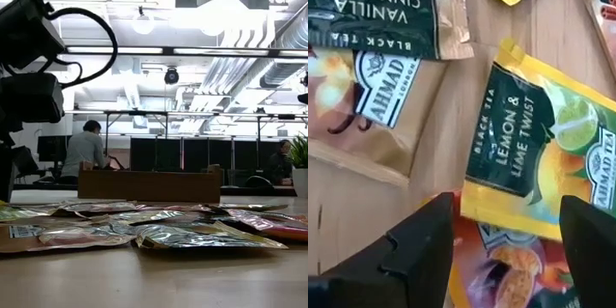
The orange packet located at 503,276 is at a depth of 12.2cm.
The distance between the lens and the surface at 438,145 is 11.6cm.
The range from the camera to the surface at 465,282 is 11.7cm.
Measured from the camera, the surface at 451,101 is 11.8cm away.
For the surface at 569,16 versus the surface at 367,214, the deeper object is the surface at 569,16.
The offset in depth of the surface at 612,161 relative to the surface at 376,142 is 4.0cm.
As the crow flies, the orange packet located at 503,276 to the surface at 569,16 is 11.2cm.
Taking depth into account, the surface at 376,142 and the surface at 451,101 are 3.0cm apart.
